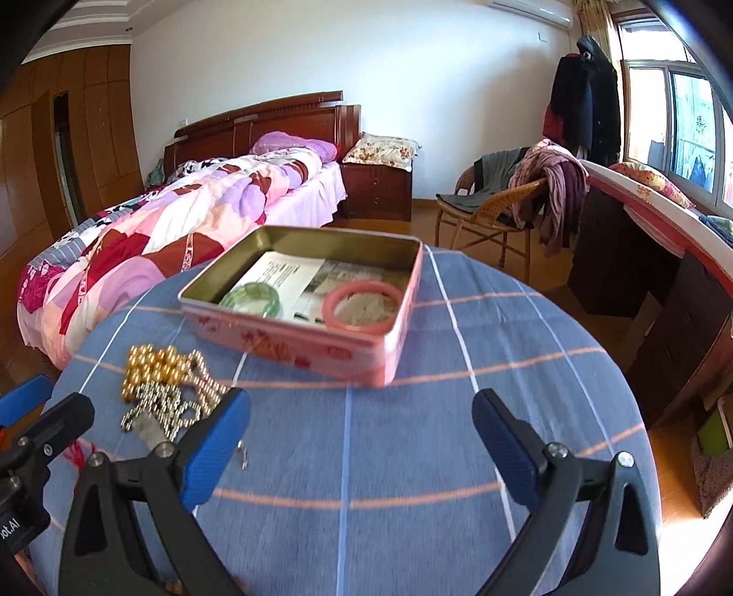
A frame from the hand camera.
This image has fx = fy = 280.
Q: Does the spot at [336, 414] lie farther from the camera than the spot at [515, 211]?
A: No.
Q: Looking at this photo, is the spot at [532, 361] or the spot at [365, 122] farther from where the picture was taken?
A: spot at [365, 122]
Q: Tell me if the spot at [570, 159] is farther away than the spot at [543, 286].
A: No.
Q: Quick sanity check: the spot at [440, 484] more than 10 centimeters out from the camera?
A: Yes.
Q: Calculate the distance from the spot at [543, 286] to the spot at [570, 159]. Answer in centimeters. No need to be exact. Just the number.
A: 79
